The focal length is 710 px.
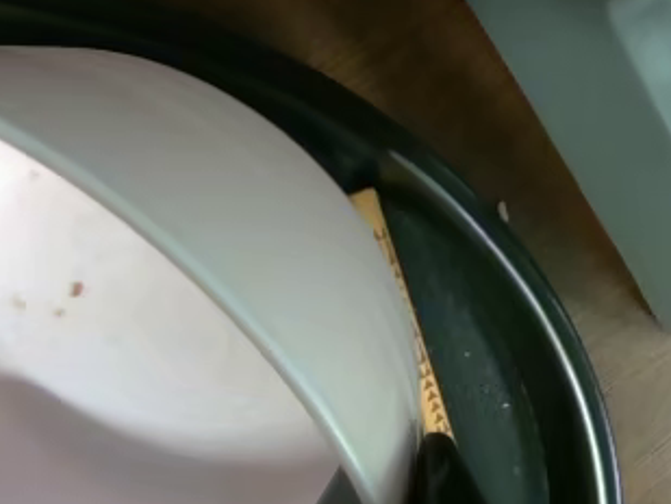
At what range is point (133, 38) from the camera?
14.8 cm

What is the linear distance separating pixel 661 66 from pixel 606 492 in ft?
0.395

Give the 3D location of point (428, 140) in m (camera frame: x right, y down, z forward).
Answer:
(0.025, -0.030, 0.186)

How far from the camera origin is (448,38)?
0.181 meters

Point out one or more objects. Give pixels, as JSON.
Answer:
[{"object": "pinkish-white bowl", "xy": [40, 307]}]

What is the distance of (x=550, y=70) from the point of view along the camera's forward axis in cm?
15.7

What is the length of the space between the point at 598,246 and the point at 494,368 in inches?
1.99

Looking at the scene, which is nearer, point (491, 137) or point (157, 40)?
point (157, 40)

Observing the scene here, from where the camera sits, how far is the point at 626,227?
0.178 metres

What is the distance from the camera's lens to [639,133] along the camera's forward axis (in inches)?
5.43

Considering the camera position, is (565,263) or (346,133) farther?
(565,263)

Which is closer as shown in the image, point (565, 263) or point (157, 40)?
point (157, 40)

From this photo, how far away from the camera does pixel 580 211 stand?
7.82 inches

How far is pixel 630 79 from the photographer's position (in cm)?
12.8

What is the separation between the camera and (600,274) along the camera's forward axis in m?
0.205

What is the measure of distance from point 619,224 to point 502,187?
3.3 cm

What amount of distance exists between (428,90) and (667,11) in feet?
0.248

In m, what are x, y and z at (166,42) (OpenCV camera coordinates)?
(-0.035, -0.044, 0.149)
